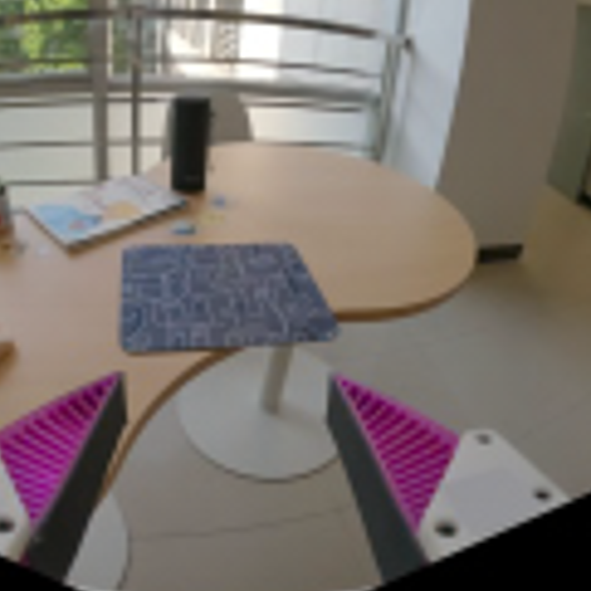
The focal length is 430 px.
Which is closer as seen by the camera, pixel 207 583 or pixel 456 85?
pixel 207 583

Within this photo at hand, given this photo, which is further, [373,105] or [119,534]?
[373,105]

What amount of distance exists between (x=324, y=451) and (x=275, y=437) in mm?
162

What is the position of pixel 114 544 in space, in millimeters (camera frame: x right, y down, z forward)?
(-436, 695, 923)

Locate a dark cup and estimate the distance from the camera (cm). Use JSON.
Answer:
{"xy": [192, 144], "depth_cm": 83.9}

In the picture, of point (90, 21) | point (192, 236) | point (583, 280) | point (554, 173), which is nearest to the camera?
point (192, 236)

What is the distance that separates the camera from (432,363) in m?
1.740

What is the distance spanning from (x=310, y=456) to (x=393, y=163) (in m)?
1.706

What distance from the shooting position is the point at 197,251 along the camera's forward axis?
0.714m

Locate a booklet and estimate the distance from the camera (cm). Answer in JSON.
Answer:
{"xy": [100, 212], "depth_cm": 75.2}

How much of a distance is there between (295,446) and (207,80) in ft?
5.605

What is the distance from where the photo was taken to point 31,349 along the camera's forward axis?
0.467m

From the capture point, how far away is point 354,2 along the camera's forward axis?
7.569 feet

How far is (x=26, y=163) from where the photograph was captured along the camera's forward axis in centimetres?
176.3

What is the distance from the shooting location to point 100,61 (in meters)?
1.591

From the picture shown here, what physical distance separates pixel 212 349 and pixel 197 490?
2.584 feet

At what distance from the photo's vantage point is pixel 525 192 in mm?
2302

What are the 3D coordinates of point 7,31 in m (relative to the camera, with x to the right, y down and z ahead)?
(-1.300, -1.180, 1.345)

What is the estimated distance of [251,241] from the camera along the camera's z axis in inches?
30.35
